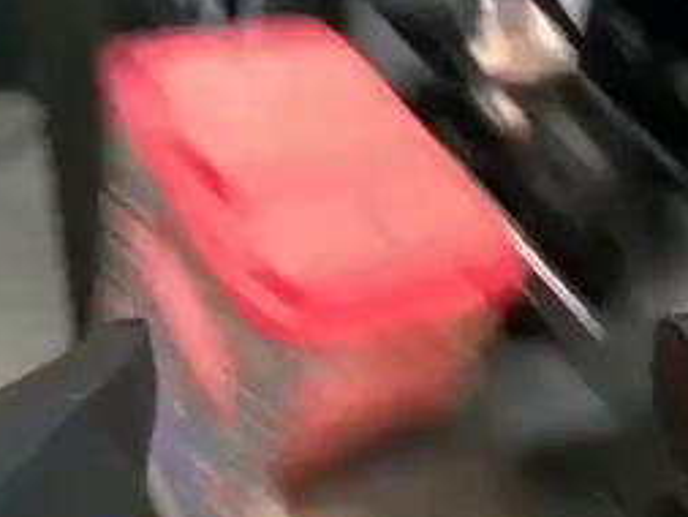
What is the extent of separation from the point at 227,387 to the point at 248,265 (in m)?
0.021

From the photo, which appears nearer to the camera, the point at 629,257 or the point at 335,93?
the point at 335,93

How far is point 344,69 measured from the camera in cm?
15.4

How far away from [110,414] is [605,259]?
0.136 m

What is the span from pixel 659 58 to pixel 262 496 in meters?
0.120

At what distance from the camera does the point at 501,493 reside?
0.176 meters

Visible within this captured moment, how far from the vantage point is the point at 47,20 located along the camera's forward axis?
0.514 metres

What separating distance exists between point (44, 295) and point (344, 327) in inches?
106.10

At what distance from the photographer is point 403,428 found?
0.520 ft

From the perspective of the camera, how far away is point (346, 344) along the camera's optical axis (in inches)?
5.01

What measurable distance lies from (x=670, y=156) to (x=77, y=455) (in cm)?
15.2

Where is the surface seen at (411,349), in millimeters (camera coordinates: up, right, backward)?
(-14, 10, -137)

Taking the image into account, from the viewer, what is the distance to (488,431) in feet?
0.532

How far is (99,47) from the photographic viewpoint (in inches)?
20.43

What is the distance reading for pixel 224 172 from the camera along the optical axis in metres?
0.133

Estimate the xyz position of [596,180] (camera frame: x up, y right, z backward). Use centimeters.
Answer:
(1.8, 5.7, -20.0)

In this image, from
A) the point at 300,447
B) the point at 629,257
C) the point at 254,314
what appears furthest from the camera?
the point at 629,257

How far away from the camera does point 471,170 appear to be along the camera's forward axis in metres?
0.218

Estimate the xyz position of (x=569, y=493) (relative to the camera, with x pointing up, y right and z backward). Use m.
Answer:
(-0.048, 0.046, -0.182)

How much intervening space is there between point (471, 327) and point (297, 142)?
40 millimetres

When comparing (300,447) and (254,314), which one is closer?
(254,314)

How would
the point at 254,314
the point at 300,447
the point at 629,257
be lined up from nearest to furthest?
the point at 254,314 → the point at 300,447 → the point at 629,257
